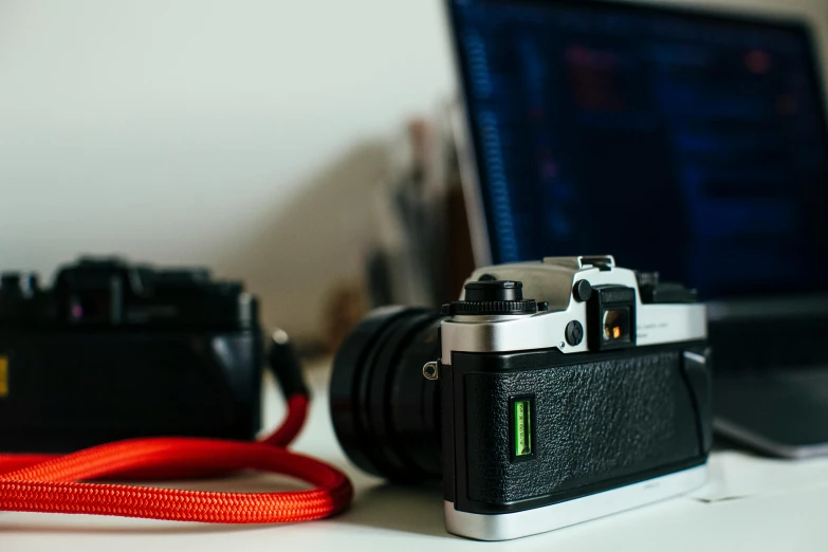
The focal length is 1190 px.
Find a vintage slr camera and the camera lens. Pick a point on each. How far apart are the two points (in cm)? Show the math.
Vintage slr camera: pixel (534, 396), depth ≈ 44.3 cm
Camera lens: pixel (389, 396), depth ≈ 48.2 cm
Gap in the image plane ≈ 5.5 cm
Depth gap = 48.2 - 44.3 = 3.9 cm
Straight-line distance = sqrt(gap in the image plane^2 + depth gap^2) = sqrt(5.5^2 + 3.9^2) = 6.7 cm
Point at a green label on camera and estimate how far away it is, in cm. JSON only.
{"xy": [522, 428], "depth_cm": 44.2}
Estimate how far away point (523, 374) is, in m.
0.439
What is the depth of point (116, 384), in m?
0.558
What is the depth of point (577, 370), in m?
0.457
